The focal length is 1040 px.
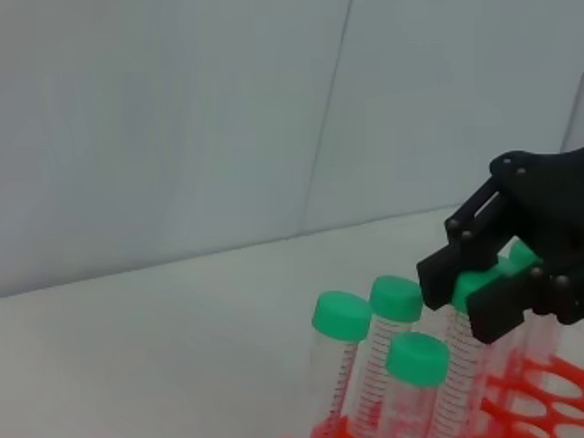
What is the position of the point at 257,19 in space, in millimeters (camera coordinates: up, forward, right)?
(132, 681, -22)

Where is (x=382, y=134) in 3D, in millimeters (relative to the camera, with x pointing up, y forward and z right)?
(68, 834, 73)

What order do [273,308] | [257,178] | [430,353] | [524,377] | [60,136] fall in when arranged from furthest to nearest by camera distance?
1. [257,178]
2. [273,308]
3. [60,136]
4. [524,377]
5. [430,353]

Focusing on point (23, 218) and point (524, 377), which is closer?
point (524, 377)

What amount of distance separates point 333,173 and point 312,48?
0.115 meters

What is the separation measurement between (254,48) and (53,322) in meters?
0.228

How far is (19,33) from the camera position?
55.3 cm

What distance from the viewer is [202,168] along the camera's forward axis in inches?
27.49

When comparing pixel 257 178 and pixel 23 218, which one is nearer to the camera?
pixel 23 218

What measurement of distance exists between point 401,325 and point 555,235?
0.068 m

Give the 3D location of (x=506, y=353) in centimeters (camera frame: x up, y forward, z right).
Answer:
(-6.4, 51.0, 10.2)

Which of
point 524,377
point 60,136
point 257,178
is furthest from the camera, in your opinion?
point 257,178

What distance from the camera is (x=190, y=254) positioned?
722mm

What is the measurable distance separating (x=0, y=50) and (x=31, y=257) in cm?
13.4

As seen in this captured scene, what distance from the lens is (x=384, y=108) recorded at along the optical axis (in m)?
0.823

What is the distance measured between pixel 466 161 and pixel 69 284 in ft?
1.424

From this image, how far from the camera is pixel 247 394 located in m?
0.561

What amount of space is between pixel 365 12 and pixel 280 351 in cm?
27.7

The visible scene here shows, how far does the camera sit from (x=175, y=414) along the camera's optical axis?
1.723 feet

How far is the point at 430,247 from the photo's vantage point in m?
0.841

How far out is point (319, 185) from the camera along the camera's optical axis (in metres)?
0.800

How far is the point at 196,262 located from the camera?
71.1 cm

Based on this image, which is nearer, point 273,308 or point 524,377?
point 524,377
